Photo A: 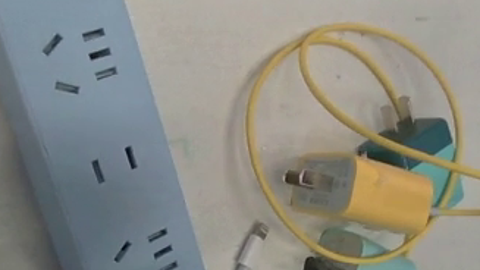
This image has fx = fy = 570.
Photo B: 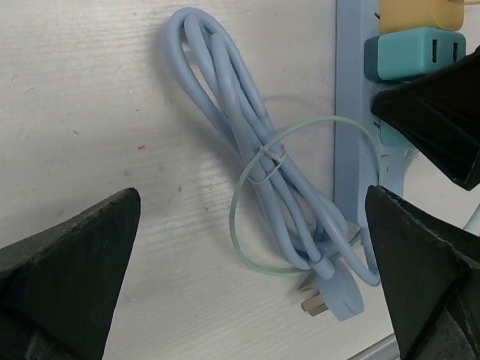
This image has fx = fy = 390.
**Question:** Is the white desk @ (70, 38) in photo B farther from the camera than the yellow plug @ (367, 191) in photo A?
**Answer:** No

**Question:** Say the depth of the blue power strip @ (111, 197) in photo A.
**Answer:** 18.6 centimetres

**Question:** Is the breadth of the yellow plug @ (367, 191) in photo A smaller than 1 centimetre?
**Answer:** No

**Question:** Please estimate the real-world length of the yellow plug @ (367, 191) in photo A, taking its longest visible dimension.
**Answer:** 6.2 centimetres

